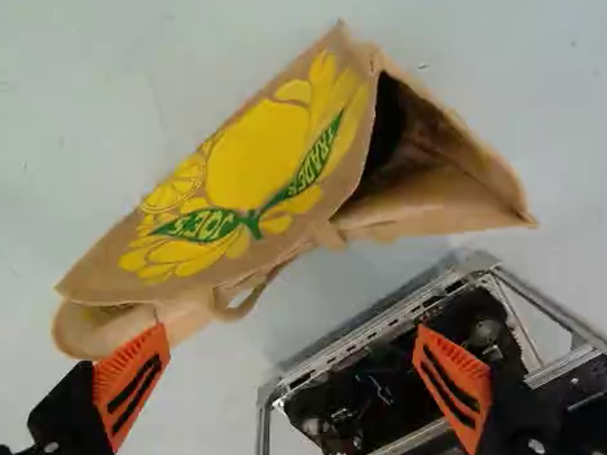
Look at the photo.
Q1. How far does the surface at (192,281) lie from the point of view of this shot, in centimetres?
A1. 31.4 cm

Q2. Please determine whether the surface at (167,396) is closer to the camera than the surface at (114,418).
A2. no

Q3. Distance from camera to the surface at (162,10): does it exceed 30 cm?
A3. yes

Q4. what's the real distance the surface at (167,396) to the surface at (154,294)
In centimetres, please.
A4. 57.6 cm

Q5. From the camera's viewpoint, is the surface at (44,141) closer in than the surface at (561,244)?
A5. yes

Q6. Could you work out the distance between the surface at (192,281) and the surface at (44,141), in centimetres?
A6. 41.4 cm

